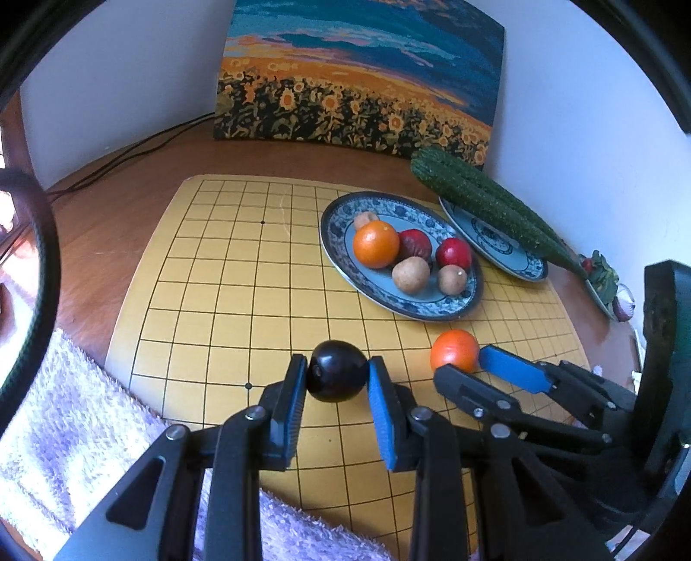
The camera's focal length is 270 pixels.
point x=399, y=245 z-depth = 18 cm
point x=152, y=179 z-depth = 22 cm
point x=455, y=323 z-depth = 19 cm
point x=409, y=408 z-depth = 8 cm
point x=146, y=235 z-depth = 17 cm
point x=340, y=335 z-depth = 16 cm
